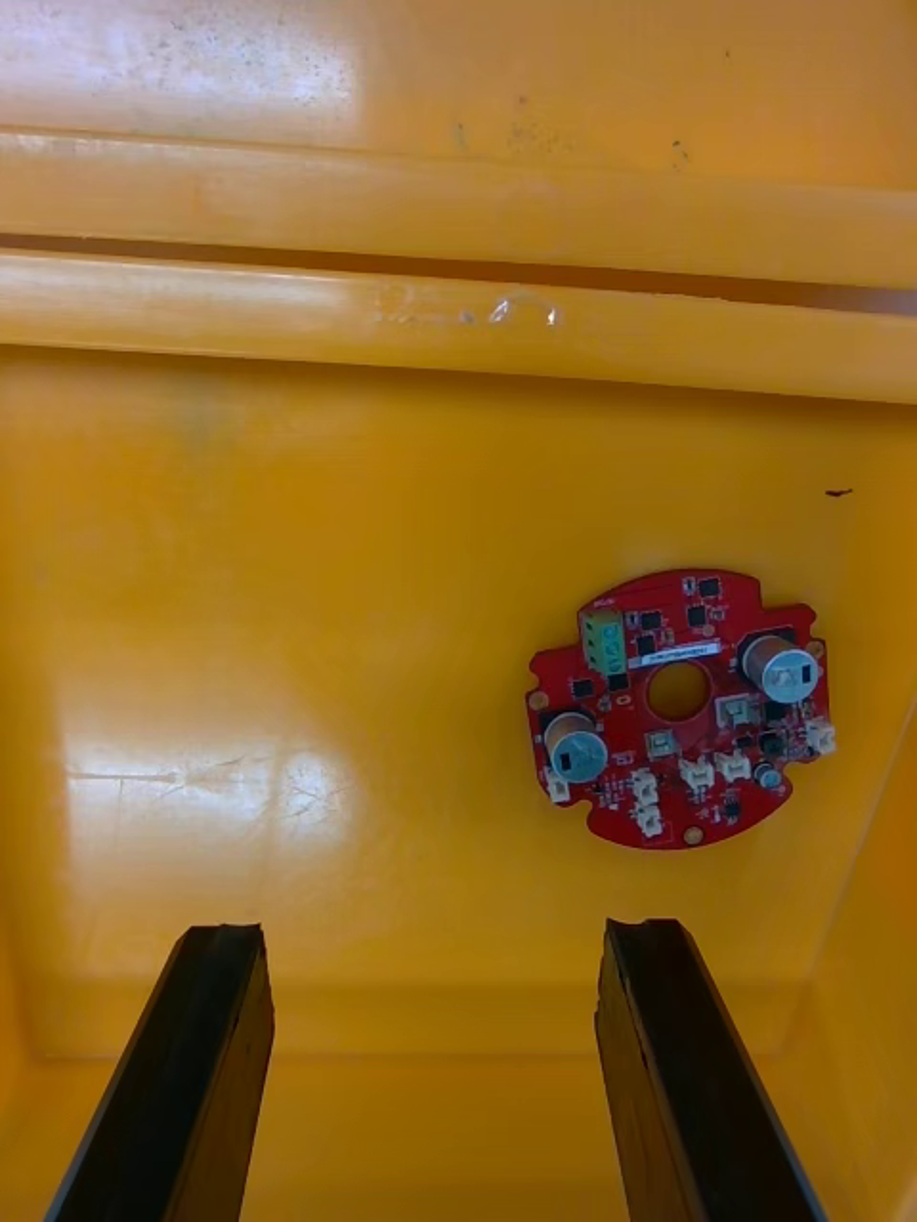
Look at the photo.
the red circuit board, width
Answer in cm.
Approx. 9.1 cm.
